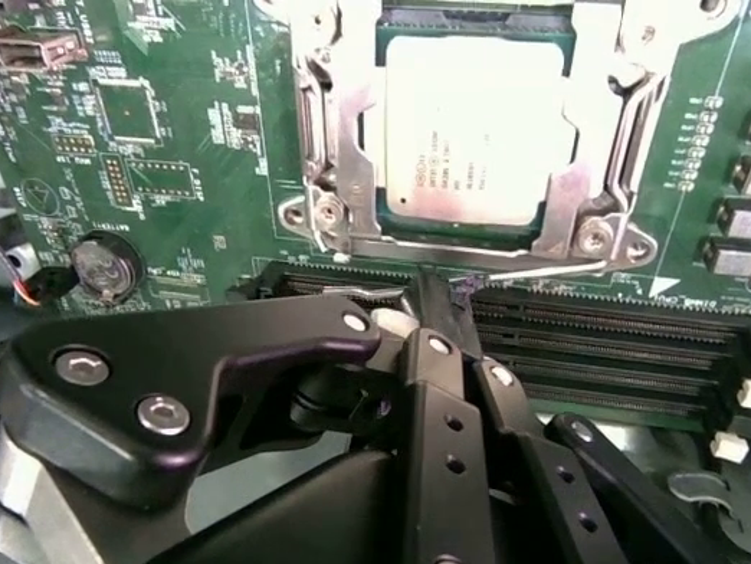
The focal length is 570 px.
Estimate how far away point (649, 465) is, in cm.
17.9
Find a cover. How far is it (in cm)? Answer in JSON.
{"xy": [586, 160], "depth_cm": 13.1}
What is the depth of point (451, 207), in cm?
14.3
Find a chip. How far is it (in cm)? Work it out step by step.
Location: (471, 130)
Opposite edges: (384, 125), (573, 138)
Span in the image = √((573 - 384)² + (138 - 125)²) = 189 px
Real span ≈ 4.4 cm
Distance from the camera = focal length × real span / span in the image = 570 × 4.4 / 189 = 13.3 cm
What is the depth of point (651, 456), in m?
0.182
